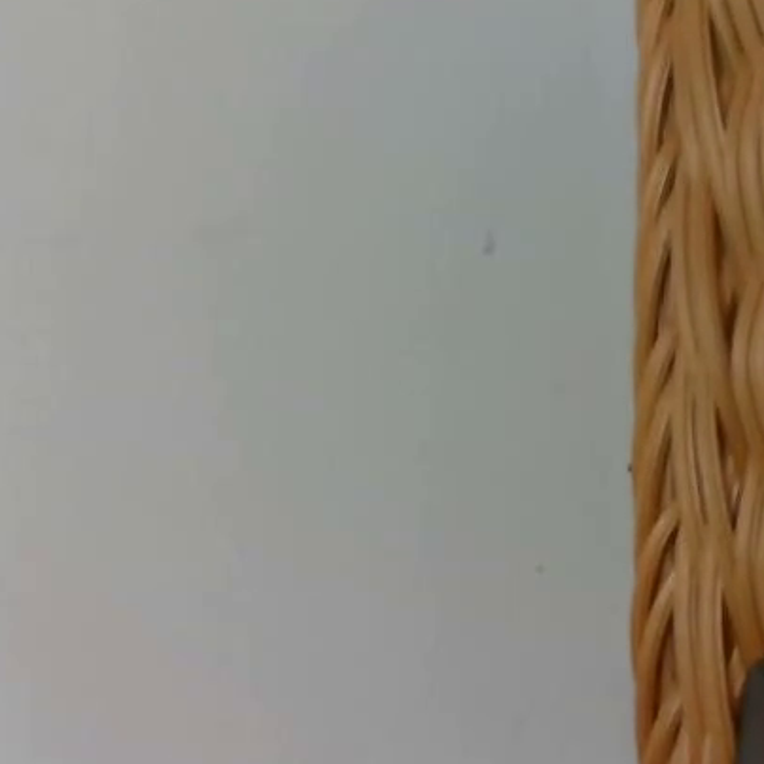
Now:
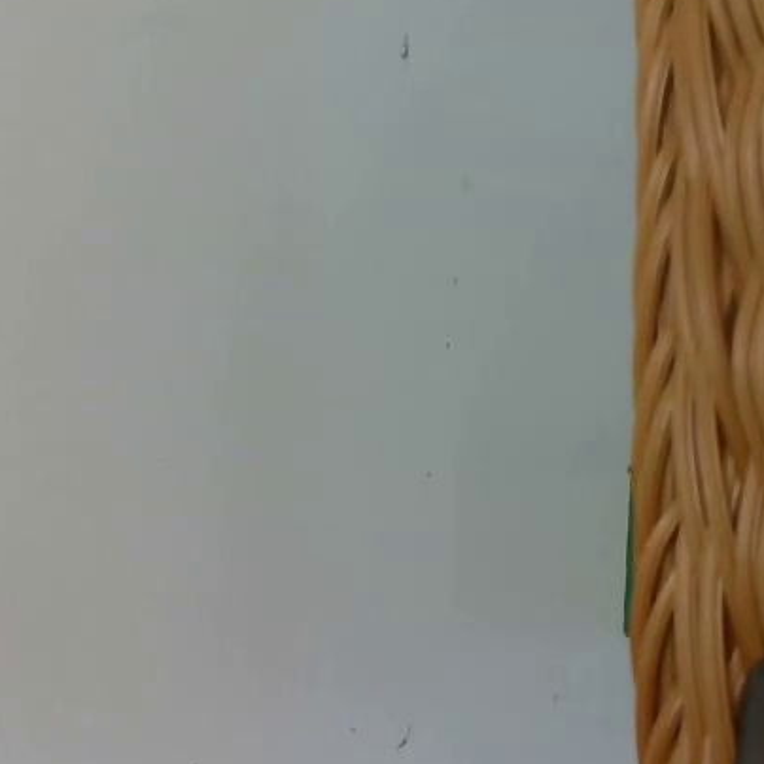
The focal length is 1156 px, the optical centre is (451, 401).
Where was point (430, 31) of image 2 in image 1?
[525, 211]
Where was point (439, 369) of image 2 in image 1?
[525, 595]
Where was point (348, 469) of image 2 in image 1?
[417, 719]
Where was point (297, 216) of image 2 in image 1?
[369, 428]
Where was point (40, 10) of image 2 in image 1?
[90, 215]
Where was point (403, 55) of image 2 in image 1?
[494, 240]
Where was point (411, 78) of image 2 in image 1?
[502, 265]
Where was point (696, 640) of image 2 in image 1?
moved
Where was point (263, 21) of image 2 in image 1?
[339, 212]
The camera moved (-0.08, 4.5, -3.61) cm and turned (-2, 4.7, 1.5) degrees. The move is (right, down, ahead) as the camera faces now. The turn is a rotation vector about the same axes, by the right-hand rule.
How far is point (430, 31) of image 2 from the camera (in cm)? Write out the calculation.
Same point in image 1: (525, 211)
Lens distortion: small
With the camera's turn undone = (525, 211) rotated by (2, -4.7, -1.5) degrees = (425, 169)
Shift in y = 169 - 31 = 138 px
Pixels from centre = 169 - 401 = -232 px
Depth = (focal length × move down - pixels from centre × move ahead) / shift = (1156 × 4.5 - (-232) × (-3.61)) / 138 = (5202 - 837.52) / 138 = 4364.48 / 138 = 31.6 cm
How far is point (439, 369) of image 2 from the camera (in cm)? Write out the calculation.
Same point in image 1: (525, 595)
Lens distortion: small
With the camera's turn undone = (525, 595) rotated by (2, -4.7, -1.5) degrees = (434, 553)
Shift in y = 553 - 369 = 184 px
Pixels from centre = 553 - 401 = 152 px
Depth = (focal length × move down - pixels from centre × move ahead) / shift = (1156 × 4.5 - 152 × (-3.61)) / 184 = (5202 - (-548.72)) / 184 = 5750.72 / 184 = 31.3 cm
